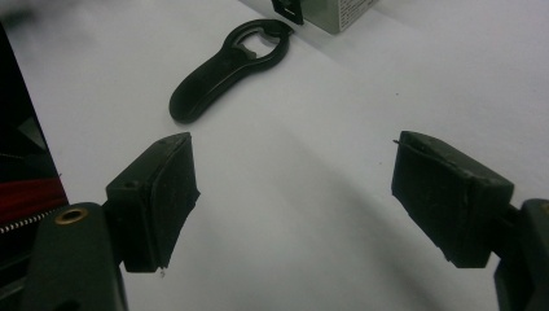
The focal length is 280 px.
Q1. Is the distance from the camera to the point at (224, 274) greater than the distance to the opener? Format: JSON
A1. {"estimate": false}

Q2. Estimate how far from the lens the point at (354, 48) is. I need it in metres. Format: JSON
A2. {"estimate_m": 0.176}

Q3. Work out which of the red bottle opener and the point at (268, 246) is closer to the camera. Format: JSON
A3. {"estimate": null}

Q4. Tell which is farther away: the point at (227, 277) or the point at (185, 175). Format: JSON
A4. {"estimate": "point at (227, 277)"}

